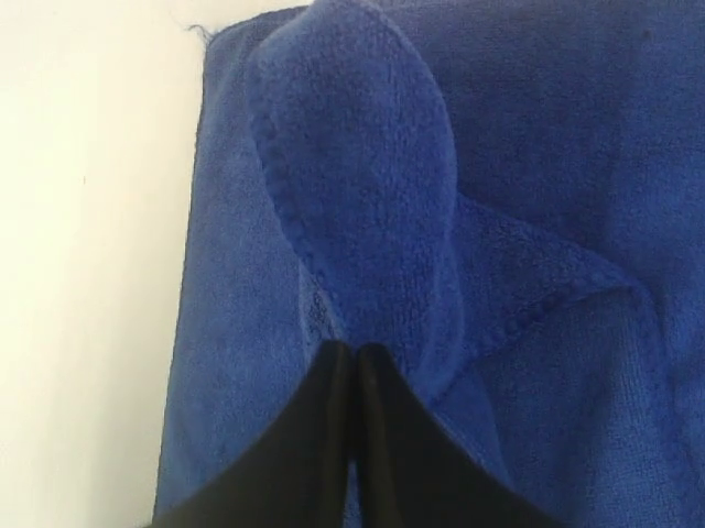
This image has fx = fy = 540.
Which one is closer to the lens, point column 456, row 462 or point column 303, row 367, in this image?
Point column 456, row 462

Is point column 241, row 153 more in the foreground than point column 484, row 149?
No

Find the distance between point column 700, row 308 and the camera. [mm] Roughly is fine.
Approximately 143 mm

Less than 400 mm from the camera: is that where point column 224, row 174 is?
Yes

